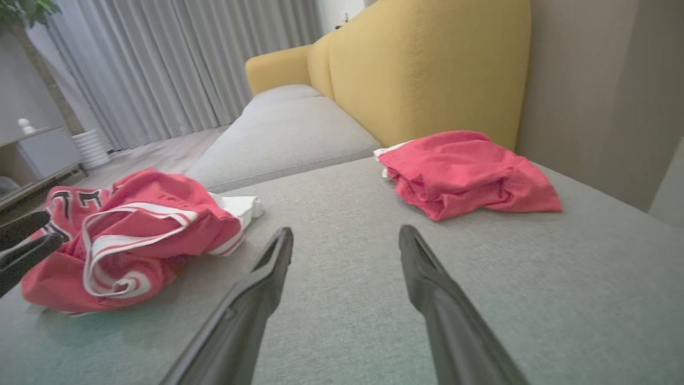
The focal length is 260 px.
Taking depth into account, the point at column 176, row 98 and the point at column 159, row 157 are 1134 millimeters apart.
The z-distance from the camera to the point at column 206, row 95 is 3233 millimeters.
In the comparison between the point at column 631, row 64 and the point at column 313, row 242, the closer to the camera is the point at column 313, row 242.
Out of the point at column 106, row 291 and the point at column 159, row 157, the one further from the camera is the point at column 159, row 157.
